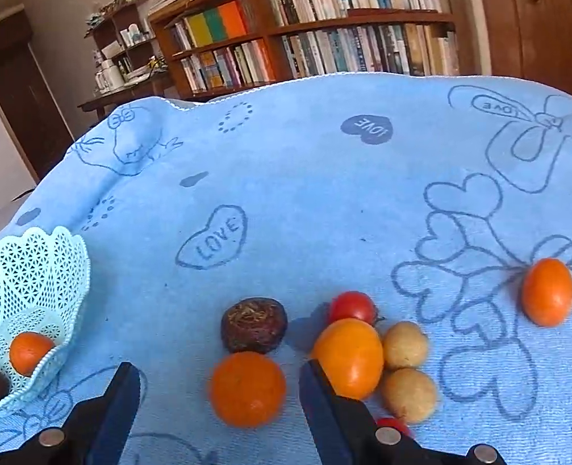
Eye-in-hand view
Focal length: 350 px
depth from camera for the larger orange fruit seen at x=349, y=357
Reply in plain English.
Depth: 15.3 centimeters.
How much farther from the camera is the blue cloth seen at x=308, y=177 than the small orange fruit seen at x=247, y=388? Reply in plain English.
The blue cloth seen at x=308, y=177 is 18.6 centimeters farther back.
Does the point at x=350, y=135 appear closer to the camera than the dark wrinkled fruit seen at x=254, y=326 in this picture?
No
Please compare the red tomato seen at x=352, y=308 and the point at x=325, y=360 and say which is nearer to the camera. Reply in plain English.
The point at x=325, y=360 is in front.
the depth at the point at x=57, y=157? Reply in plain English.
About 447.1 centimeters from the camera.
Say which is more distant from the camera: the point at x=49, y=122 or the point at x=295, y=434. Reply in plain English.
The point at x=49, y=122 sits farther back.
